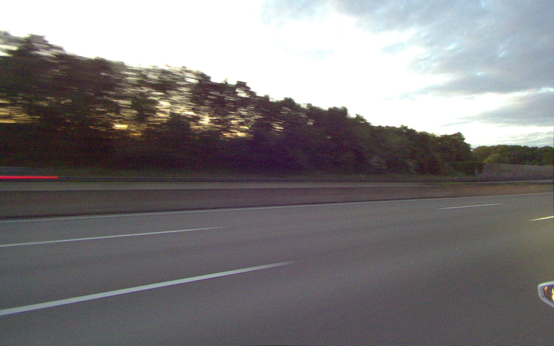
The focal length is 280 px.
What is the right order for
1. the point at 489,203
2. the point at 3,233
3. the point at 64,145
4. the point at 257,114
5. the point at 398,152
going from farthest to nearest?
the point at 398,152, the point at 257,114, the point at 64,145, the point at 489,203, the point at 3,233

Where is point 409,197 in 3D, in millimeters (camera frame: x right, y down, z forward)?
(8837, 1484, 19182)

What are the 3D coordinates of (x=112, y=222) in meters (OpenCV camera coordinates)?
(-4.87, 1.32, 8.29)

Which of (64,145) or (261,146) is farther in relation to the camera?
(261,146)

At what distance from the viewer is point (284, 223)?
28.9 ft

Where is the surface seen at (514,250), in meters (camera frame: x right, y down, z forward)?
(4.95, 1.52, 5.98)

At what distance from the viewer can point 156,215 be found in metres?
9.91

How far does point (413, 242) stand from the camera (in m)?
6.52

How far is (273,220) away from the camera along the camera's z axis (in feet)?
30.2

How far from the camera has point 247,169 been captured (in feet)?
132

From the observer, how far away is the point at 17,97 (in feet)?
90.3

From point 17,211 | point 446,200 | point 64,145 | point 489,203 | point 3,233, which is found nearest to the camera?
point 3,233

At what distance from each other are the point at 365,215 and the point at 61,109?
3253 centimetres

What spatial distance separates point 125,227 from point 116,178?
2353cm

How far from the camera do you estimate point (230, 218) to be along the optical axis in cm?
950

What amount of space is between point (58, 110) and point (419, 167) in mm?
65060

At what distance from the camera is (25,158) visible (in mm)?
28339

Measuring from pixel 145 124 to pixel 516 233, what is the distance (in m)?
36.3

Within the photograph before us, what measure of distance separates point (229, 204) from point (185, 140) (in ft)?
87.3

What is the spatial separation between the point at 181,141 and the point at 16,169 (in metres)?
15.6

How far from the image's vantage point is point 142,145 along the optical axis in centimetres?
3400

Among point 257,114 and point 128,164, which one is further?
point 257,114
